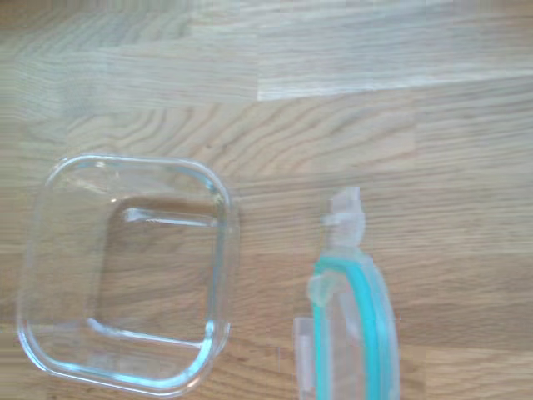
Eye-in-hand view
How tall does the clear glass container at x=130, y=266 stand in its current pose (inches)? approximately 1.2 inches
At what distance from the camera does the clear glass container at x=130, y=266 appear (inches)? approximately 13.4 inches
